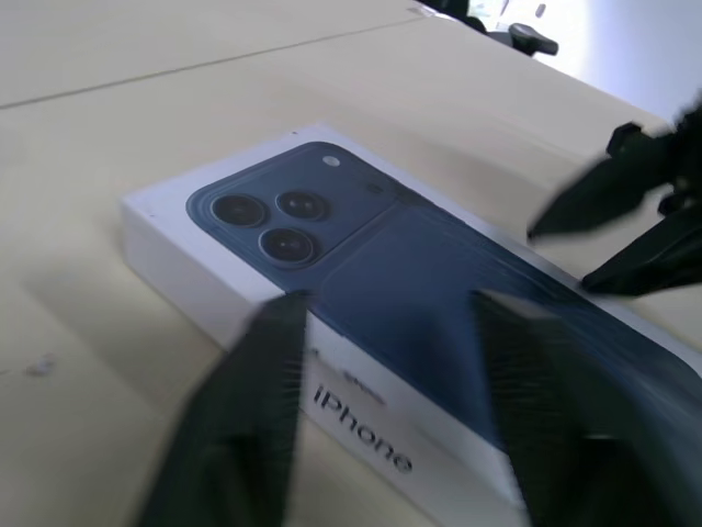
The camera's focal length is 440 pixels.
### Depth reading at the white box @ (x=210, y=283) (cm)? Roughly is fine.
It's 12 cm away.

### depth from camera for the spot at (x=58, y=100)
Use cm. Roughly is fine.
It's 19 cm away.

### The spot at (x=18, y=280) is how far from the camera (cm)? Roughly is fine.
It's 12 cm away.

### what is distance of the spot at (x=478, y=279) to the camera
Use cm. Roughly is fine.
Roughly 15 cm from the viewpoint.

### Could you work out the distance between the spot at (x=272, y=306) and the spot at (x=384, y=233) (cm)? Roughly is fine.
About 6 cm.

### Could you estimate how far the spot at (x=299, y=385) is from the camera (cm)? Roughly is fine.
The camera is 9 cm from the spot at (x=299, y=385).

